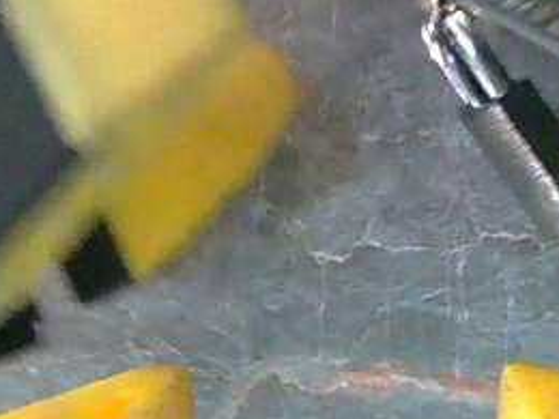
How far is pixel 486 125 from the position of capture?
15.2 centimetres

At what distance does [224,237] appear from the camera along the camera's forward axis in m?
0.237

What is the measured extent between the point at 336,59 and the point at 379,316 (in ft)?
0.220

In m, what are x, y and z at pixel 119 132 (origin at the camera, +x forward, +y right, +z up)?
(0.126, -0.023, 0.012)

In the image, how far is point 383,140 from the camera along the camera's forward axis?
20.4cm

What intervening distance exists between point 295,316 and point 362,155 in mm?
44

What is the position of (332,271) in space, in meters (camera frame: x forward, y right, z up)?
(0.211, 0.013, -0.015)

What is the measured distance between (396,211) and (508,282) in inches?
1.31

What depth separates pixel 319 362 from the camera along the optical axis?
0.210 metres

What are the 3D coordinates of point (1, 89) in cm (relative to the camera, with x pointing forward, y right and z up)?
(12.3, -4.0, 1.8)

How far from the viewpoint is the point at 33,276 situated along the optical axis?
14.3 cm

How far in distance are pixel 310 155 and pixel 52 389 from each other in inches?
4.79

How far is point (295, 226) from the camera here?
220 millimetres

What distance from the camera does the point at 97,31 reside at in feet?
0.412

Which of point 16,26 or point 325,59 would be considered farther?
point 325,59

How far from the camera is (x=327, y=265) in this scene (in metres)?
0.212

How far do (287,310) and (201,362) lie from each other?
3.4 centimetres

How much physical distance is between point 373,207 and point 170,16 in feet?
0.289

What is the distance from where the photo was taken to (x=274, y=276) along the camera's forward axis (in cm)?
22.3
